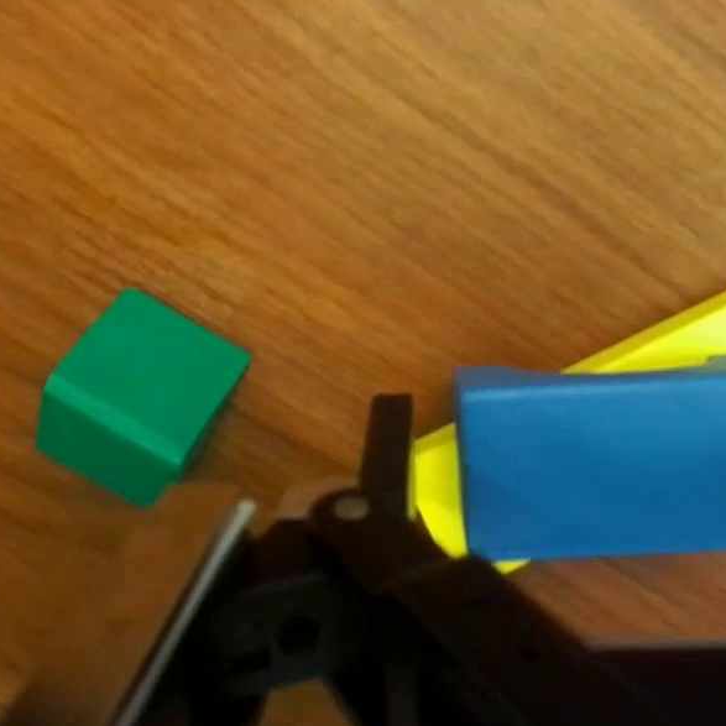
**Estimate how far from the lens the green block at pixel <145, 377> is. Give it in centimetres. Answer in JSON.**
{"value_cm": 17.6}

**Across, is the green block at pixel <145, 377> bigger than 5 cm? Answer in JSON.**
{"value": false}

